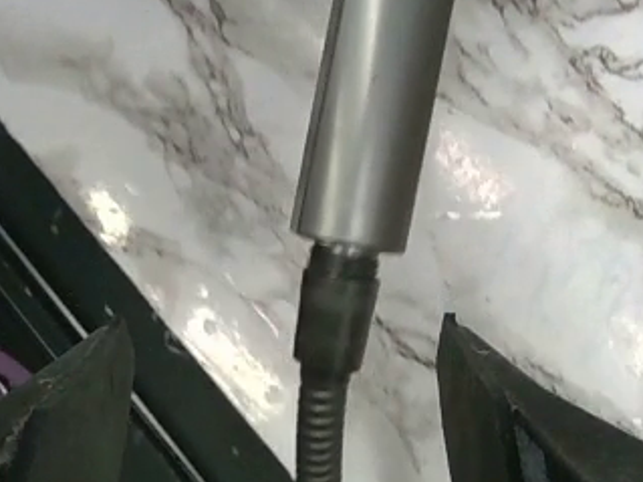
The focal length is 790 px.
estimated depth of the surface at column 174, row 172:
13.0 in
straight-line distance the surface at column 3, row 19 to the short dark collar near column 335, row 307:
9.0 in
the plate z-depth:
not in view
